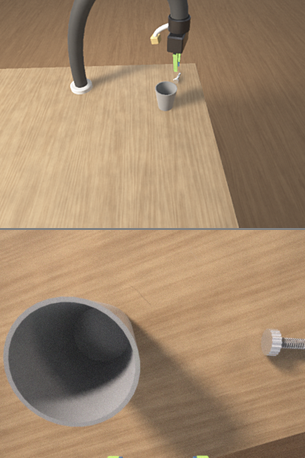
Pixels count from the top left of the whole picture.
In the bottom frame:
Query: the depth at the cup at (x=72, y=360)? (Unit: mm)
Result: 228 mm
Query: Less than 340 mm between the lens and the bolt at (x=277, y=342)?
Result: yes
Query: Tell me how far it is between the bolt at (x=277, y=342) and the cup at (x=72, y=360). (Unit: mm)
Result: 174 mm
Query: Where along the depth axis is the spot at (x=266, y=311), counting from the camera? (Unit: mm)
Result: 239 mm
